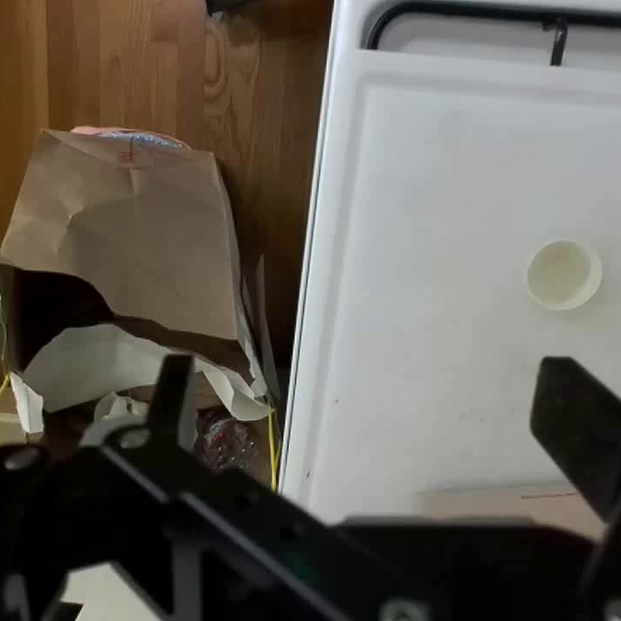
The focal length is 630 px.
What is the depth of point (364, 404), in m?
0.44
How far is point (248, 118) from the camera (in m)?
1.25
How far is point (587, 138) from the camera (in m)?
0.38
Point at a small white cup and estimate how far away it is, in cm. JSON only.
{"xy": [566, 264], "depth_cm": 39.8}
